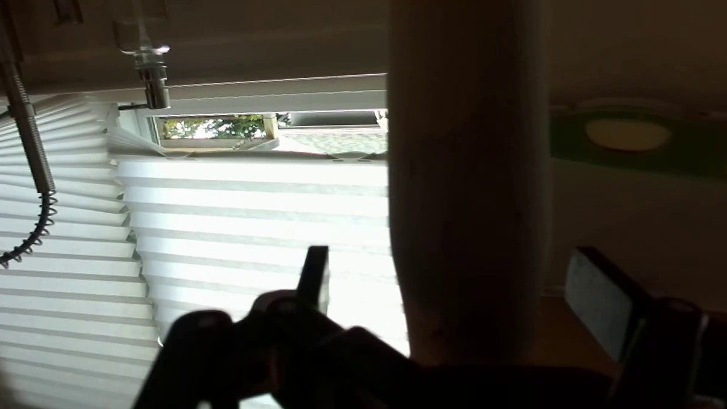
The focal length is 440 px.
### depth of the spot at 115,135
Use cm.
86.4 centimetres

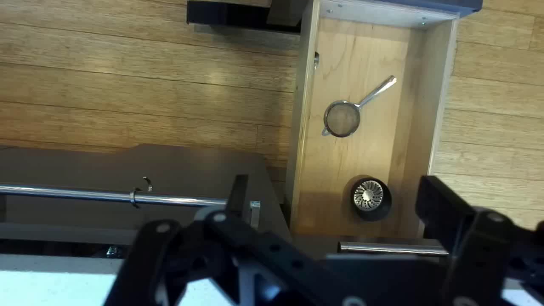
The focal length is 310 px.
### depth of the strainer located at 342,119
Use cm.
64.2 centimetres

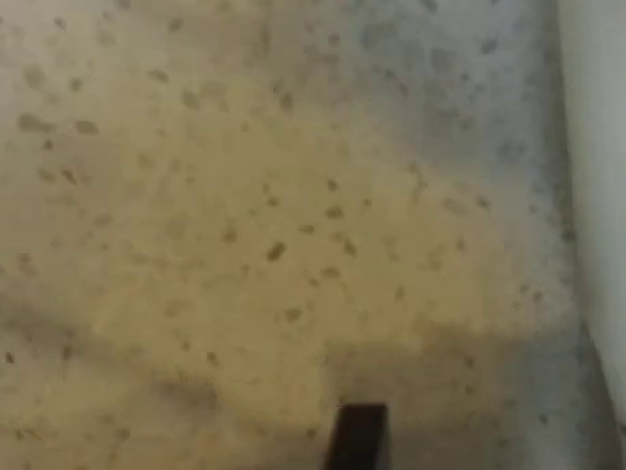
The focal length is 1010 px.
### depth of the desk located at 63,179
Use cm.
18.8 centimetres

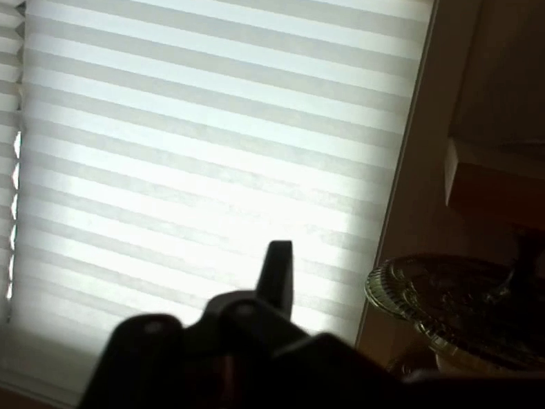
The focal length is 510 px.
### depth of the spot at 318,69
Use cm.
75.8 centimetres

